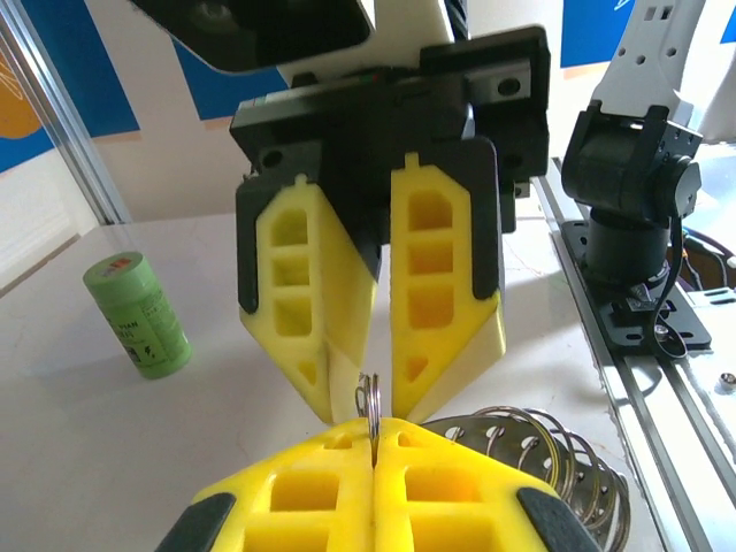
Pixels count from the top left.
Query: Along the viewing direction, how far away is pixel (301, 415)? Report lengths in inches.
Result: In this image, the depth of pixel (301, 415) is roughly 13.6 inches.
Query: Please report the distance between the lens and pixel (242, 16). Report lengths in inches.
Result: Pixel (242, 16) sits 3.5 inches from the camera.
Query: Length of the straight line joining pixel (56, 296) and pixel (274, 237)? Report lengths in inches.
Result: Measured in 3D, the distance from pixel (56, 296) to pixel (274, 237) is 23.3 inches.
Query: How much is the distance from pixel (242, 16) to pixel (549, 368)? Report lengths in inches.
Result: From pixel (242, 16) to pixel (549, 368) it is 12.7 inches.
